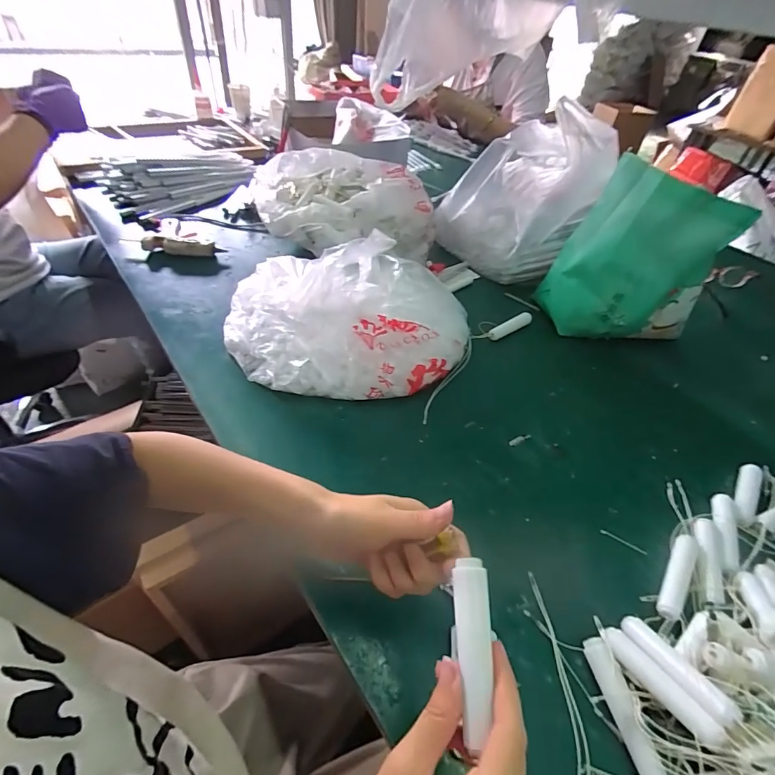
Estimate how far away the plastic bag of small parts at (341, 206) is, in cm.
74.6
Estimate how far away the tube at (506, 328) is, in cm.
67.1
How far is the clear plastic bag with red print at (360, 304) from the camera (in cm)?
57.7
